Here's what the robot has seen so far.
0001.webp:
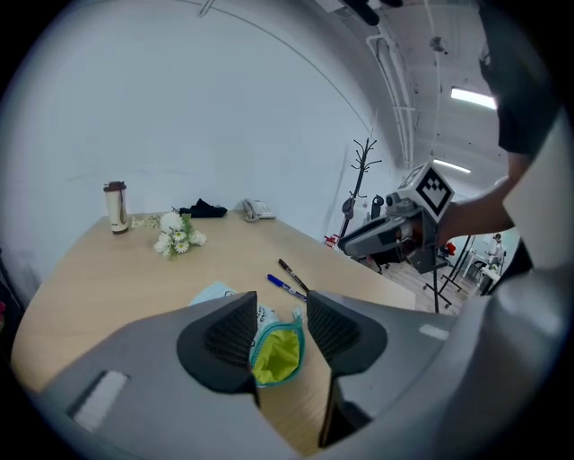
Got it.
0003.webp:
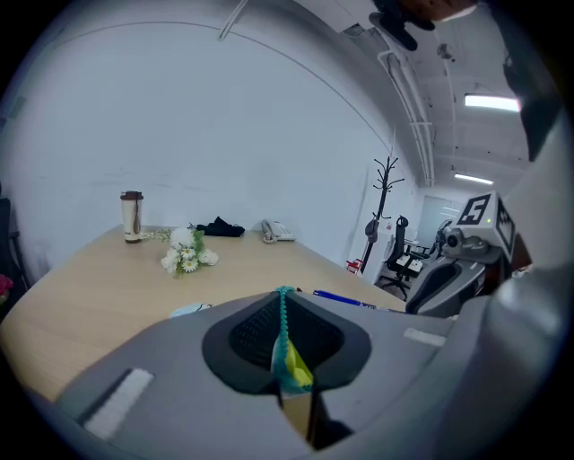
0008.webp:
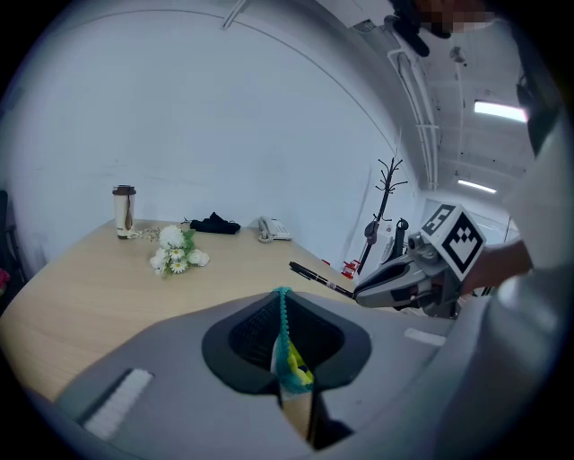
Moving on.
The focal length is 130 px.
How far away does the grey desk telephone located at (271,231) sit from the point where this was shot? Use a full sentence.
As far as I can tell, the grey desk telephone located at (271,231) is 728 mm from the camera.
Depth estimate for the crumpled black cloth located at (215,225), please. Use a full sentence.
From the lens, the crumpled black cloth located at (215,225) is about 670 mm away.
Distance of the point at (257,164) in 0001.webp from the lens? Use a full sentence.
Looking through the camera, the point at (257,164) in 0001.webp is about 878 mm away.
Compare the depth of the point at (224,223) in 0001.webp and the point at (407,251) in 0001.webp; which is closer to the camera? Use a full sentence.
Of the point at (224,223) in 0001.webp and the point at (407,251) in 0001.webp, the camera is closer to the point at (407,251) in 0001.webp.
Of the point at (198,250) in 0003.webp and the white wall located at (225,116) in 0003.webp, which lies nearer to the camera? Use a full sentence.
Of the point at (198,250) in 0003.webp and the white wall located at (225,116) in 0003.webp, nearest the camera position is the point at (198,250) in 0003.webp.
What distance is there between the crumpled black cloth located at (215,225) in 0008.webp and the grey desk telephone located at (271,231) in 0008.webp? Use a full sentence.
Taking depth into account, the crumpled black cloth located at (215,225) in 0008.webp and the grey desk telephone located at (271,231) in 0008.webp are 306 mm apart.
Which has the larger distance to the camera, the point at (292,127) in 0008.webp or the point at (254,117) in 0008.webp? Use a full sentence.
Ranking the point at (292,127) in 0008.webp and the point at (254,117) in 0008.webp by depth, the farther comes out as the point at (292,127) in 0008.webp.
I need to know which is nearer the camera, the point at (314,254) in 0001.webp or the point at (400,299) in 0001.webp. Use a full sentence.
The point at (314,254) in 0001.webp and the point at (400,299) in 0001.webp differ in depth, and the closer of them is the point at (400,299) in 0001.webp.
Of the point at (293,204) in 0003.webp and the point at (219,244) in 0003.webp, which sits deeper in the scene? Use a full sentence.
Between the point at (293,204) in 0003.webp and the point at (219,244) in 0003.webp, the object deeper in the scene is the point at (293,204) in 0003.webp.
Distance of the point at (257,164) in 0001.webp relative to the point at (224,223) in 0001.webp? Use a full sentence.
The Euclidean distance from the point at (224,223) in 0001.webp to the point at (257,164) in 0001.webp measures 491 mm.
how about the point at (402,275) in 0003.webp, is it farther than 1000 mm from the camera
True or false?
true
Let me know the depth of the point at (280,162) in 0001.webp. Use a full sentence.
From the lens, the point at (280,162) in 0001.webp is about 992 mm away.
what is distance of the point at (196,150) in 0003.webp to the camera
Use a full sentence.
Relative to the camera, the point at (196,150) in 0003.webp sits at a depth of 600 mm.
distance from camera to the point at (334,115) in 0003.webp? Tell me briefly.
The depth of the point at (334,115) in 0003.webp is 1028 mm.
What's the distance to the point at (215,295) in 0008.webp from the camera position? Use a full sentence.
The distance from the camera to the point at (215,295) in 0008.webp is 276 mm.
